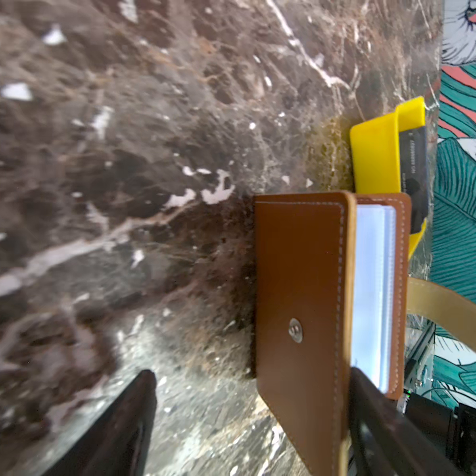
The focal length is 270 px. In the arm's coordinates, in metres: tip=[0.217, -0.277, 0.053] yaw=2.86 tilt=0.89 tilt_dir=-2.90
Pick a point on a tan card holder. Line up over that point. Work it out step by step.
Tan card holder: pixel (306, 223)
Spot straight below the gripper: (178, 344)
Gap right in the picture: about 0.030 m
Gap up in the picture: about 0.052 m
Picture right, in the arm's axes = (cos(yaw), sin(yaw)) = (cos(2.86), sin(2.86)) = (-0.961, 0.278)
Picture up, in the arm's axes = (-sin(yaw), cos(yaw)) = (-0.278, -0.961)
Move = gap right * picture right + gap up * picture up = 0.030 * (-0.961, 0.278) + 0.052 * (-0.278, -0.961) = (-0.043, -0.042) m
Goal = tip + move = (0.217, -0.277) + (-0.043, -0.042) = (0.174, -0.319) m
Distance to move = sqrt((-0.043)^2 + (-0.042)^2) = 0.060 m
Already lined up (within 0.02 m)? 0.060 >= 0.02, so no
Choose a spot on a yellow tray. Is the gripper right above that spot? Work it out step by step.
Yellow tray: pixel (375, 151)
Spot straight below the gripper: (178, 344)
Gap right in the picture: about 0.171 m
Gap up in the picture: about 0.103 m
Picture right, in the arm's axes = (cos(yaw), sin(yaw)) = (cos(2.86), sin(2.86)) = (-0.961, 0.278)
Picture up, in the arm's axes = (-sin(yaw), cos(yaw)) = (-0.278, -0.961)
Move = gap right * picture right + gap up * picture up = 0.171 * (-0.961, 0.278) + 0.103 * (-0.278, -0.961) = (-0.193, -0.051) m
Goal = tip + move = (0.217, -0.277) + (-0.193, -0.051) = (0.024, -0.328) m
Distance to move = sqrt((-0.193)^2 + (-0.051)^2) = 0.200 m
Lined up (within 0.02 m)? 0.200 >= 0.02, so no
